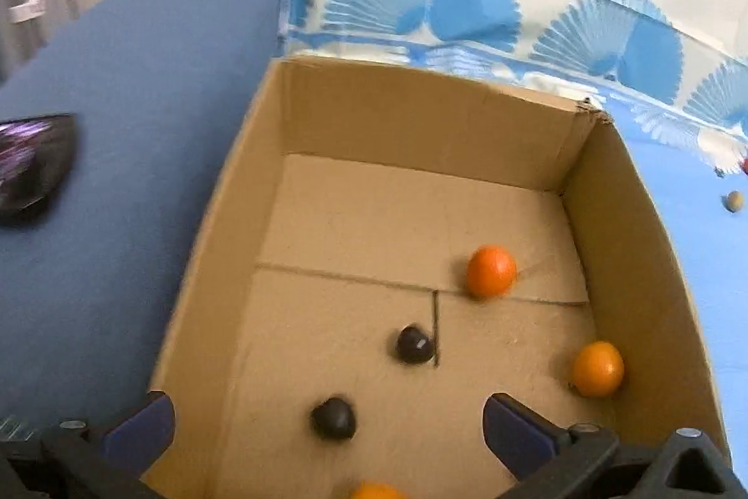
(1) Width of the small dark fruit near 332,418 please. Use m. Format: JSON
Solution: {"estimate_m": 0.026}
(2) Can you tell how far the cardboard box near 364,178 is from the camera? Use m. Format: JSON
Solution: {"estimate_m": 0.408}
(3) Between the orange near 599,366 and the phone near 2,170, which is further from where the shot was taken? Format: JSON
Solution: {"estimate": "orange"}
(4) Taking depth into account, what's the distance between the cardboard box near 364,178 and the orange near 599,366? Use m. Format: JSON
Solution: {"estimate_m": 0.247}
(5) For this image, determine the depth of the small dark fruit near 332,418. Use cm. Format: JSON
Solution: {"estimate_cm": 26.4}
